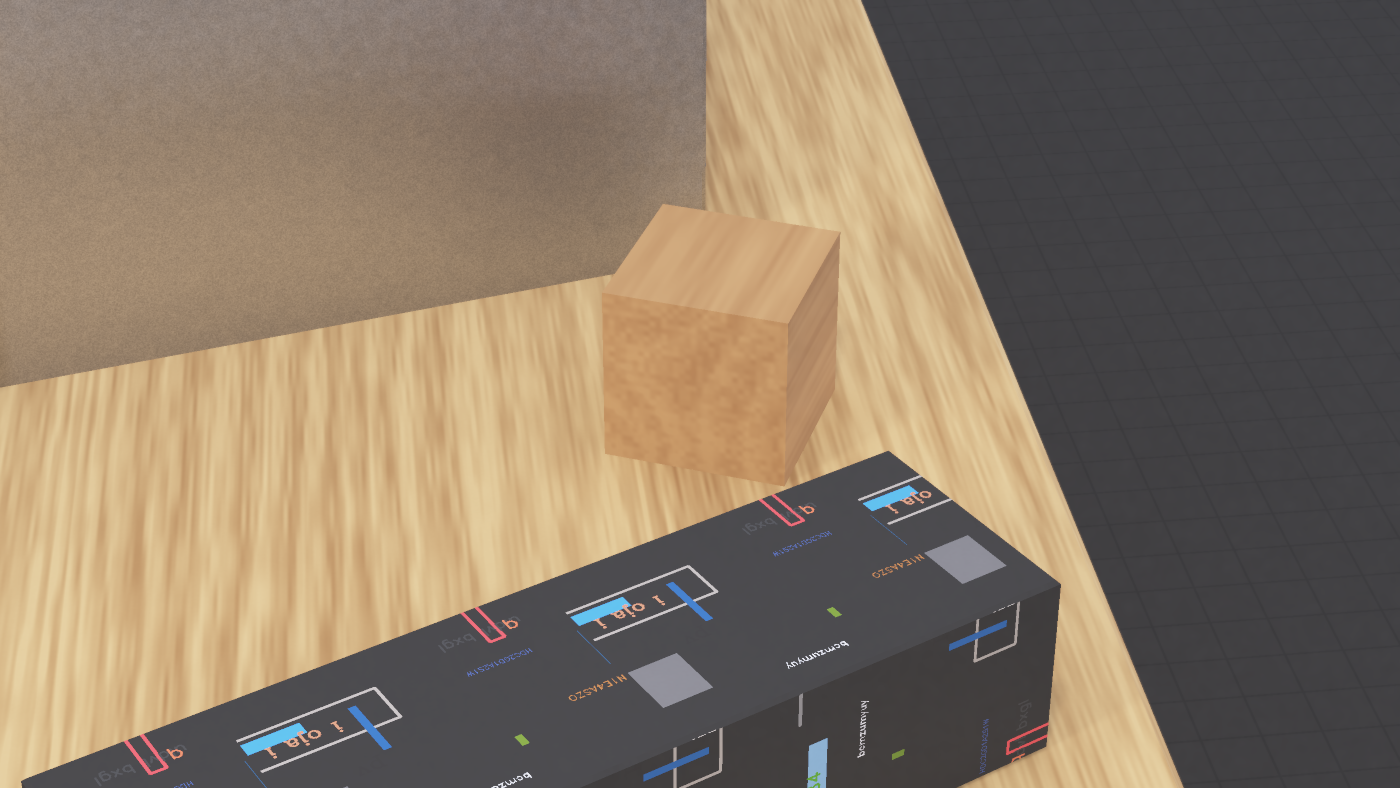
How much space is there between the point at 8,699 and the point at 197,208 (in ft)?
0.44

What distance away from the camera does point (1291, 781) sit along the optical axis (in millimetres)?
1760

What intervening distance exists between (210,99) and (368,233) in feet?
0.17

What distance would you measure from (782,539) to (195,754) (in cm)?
11.6

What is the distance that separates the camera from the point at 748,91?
755 millimetres

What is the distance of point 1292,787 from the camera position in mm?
1755

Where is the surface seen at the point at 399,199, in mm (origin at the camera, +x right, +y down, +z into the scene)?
(-69, -45, 640)

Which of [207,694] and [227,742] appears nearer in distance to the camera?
[227,742]

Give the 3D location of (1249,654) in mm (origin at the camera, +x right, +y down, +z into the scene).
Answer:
(369, 175, 1869)

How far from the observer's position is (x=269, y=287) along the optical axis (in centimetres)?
63.9

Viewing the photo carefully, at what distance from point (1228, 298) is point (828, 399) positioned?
1692 mm

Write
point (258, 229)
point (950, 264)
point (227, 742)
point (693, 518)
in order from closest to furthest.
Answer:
point (227, 742) < point (693, 518) < point (258, 229) < point (950, 264)

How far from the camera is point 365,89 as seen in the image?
622 millimetres

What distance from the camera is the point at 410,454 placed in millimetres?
606

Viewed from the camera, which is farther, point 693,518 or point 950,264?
point 950,264

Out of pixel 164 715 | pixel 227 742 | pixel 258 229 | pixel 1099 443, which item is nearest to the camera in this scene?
pixel 227 742

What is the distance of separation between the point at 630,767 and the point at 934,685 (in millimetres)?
65

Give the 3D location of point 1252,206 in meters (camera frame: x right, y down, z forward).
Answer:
(0.476, -0.161, 2.396)

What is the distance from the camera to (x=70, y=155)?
605 millimetres

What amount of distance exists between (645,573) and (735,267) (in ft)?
0.36

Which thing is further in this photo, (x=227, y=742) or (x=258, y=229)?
(x=258, y=229)

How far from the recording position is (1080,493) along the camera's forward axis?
202.9 cm

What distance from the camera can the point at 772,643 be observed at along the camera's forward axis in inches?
19.10
